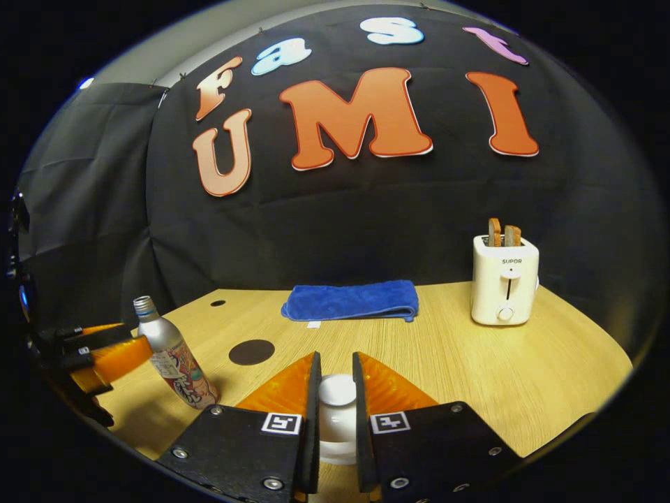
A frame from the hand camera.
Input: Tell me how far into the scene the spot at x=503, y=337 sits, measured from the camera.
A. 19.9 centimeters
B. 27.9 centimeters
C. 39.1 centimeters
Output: B. 27.9 centimeters
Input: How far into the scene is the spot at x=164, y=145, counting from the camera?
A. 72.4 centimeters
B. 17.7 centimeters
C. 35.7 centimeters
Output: A. 72.4 centimeters
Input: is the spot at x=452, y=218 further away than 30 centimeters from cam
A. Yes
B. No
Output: A. Yes
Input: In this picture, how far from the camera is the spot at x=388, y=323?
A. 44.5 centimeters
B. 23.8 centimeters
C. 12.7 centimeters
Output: A. 44.5 centimeters
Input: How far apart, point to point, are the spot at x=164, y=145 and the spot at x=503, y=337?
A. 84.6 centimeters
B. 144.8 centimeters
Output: B. 144.8 centimeters
